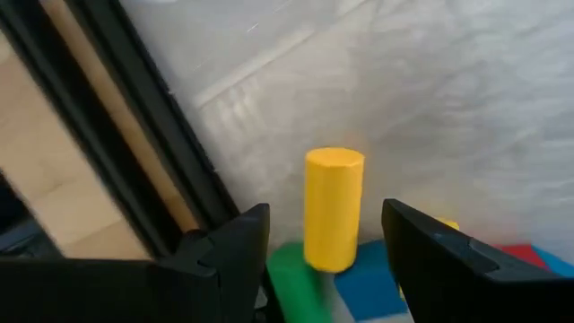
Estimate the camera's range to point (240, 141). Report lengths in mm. About 175mm.
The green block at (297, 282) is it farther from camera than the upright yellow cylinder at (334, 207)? Yes.
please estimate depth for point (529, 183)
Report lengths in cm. About 14.0cm.
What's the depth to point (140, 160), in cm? About 18.6cm.
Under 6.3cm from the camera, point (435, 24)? No.
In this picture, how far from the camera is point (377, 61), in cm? About 14.1cm.
